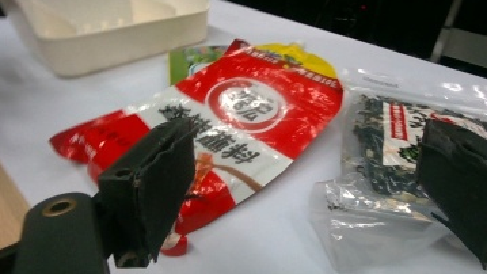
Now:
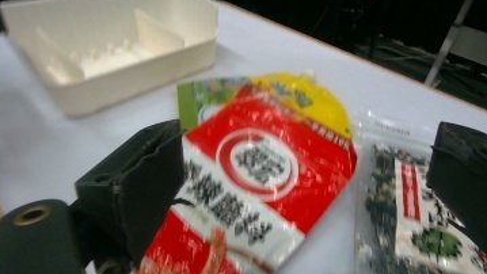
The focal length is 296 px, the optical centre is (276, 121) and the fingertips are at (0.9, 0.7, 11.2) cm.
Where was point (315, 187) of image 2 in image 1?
[302, 121]
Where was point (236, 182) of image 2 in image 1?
[225, 119]
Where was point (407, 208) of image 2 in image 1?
[395, 132]
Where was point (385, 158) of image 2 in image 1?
[374, 102]
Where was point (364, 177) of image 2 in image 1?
[352, 113]
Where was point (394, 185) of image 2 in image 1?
[381, 117]
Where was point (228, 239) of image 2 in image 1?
[215, 160]
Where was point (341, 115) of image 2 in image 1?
[330, 72]
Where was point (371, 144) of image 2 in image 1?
[359, 93]
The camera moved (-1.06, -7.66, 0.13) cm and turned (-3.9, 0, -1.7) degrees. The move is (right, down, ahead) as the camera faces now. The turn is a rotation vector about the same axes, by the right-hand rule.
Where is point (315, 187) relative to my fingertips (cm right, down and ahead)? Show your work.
Match in image 1: (302, 121)
Lens distortion: small
With the camera's turn undone = (302, 121) rotated by (3.9, 0, 1.7) degrees = (302, 102)
Shift in y = 102 - 187 = -85 px
Pixels from centre = 102 - 121 = -19 px
Depth = (focal length · move down - pixels from centre · move ahead) / shift = (296 · (-7.66) - (-19) · 0.13) / (-85) = (-2267.36 - (-2.47)) / (-85) = -2264.89 / (-85) = 26.6 cm
Right of the camera = (x - centre x) · depth / focal length = (315 - 276) · 26.6 / 296 = 3.5 cm
Down from the camera = (y - centre y) · depth / focal length = (187 - 121) · 26.6 / 296 = 5.9 cm
From the fingertips = (right, down, depth) - fingertips = (3.5, 5.9, 26.6) - (0.9, 0.7, 11.2) = (2.6, 5.2, 15.4) cm
Between the fingers? no
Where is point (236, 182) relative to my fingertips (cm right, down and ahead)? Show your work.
Match in image 1: (225, 119)
Lens distortion: small
With the camera's turn undone = (225, 119) rotated by (3.9, 0, 1.7) degrees = (225, 97)
Shift in y = 97 - 182 = -85 px
Pixels from centre = 97 - 121 = -24 px
Depth = (focal length · move down - pixels from centre · move ahead) / shift = (296 · (-7.66) - (-24) · 0.13) / (-85) = (-2267.36 - (-3.12)) / (-85) = -2264.24 / (-85) = 26.6 cm
Right of the camera = (x - centre x) · depth / focal length = (236 - 276) · 26.6 / 296 = -3.6 cm
Down from the camera = (y - centre y) · depth / focal length = (182 - 121) · 26.6 / 296 = 5.5 cm
From the fingertips = (right, down, depth) - fingertips = (-3.6, 5.5, 26.6) - (0.9, 0.7, 11.2) = (-4.5, 4.8, 15.4) cm
Between the fingers? no
